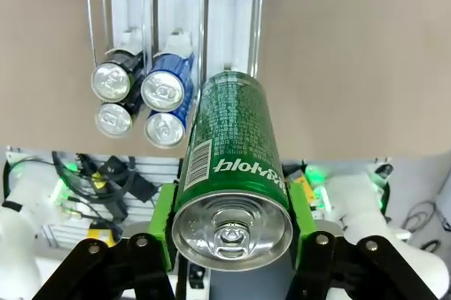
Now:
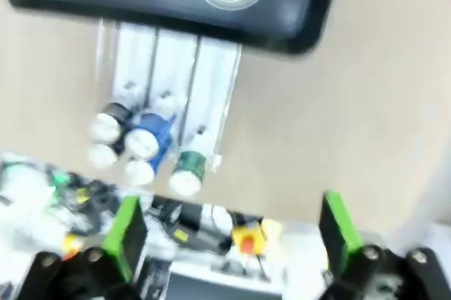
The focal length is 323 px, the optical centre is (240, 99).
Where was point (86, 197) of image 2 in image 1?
[103, 182]
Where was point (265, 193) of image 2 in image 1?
[310, 131]
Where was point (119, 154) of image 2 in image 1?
[132, 114]
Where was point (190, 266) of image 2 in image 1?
hidden
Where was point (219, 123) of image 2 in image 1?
[248, 55]
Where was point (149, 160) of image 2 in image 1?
[174, 110]
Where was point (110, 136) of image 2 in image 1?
[118, 92]
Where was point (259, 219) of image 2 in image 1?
[301, 167]
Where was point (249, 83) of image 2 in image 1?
[274, 1]
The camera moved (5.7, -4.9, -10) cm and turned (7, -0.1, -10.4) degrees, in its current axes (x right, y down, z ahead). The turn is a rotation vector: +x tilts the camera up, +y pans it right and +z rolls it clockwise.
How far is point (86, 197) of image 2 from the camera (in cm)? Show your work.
Same point in image 1: (103, 182)
Lens distortion: too large to triangulate
Depth ≈ 83.3 cm
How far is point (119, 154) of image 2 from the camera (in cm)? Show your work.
Same point in image 1: (132, 114)
Lens distortion: too large to triangulate
Depth ≈ 51.6 cm
